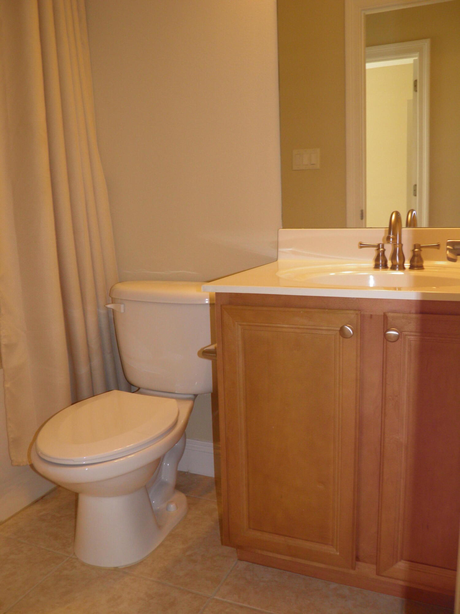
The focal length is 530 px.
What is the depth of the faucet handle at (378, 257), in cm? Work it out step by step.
Edge pixels: (358, 248), (384, 248)
Physical span ≈ 7.3 cm
Apparent span = 384 − 358 = 26 px
Depth = focal length × physical span ÷ apparent span = 530 × 7.3 ÷ 26 = 148.8 cm
